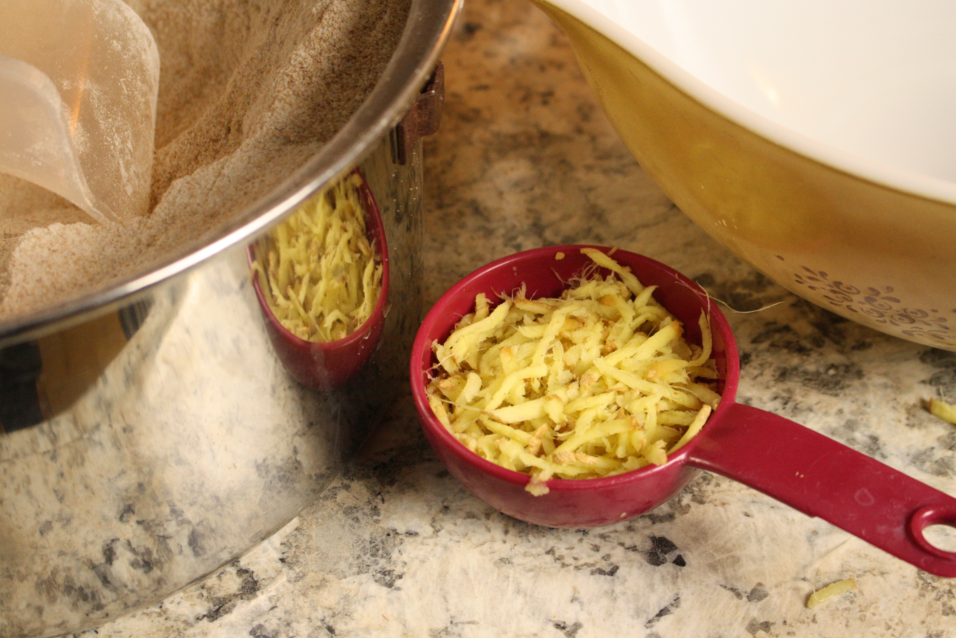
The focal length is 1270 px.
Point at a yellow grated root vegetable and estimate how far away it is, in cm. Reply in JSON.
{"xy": [574, 380], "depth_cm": 30.6}
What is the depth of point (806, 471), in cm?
27.1
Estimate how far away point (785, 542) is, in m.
0.304
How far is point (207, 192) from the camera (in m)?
0.272
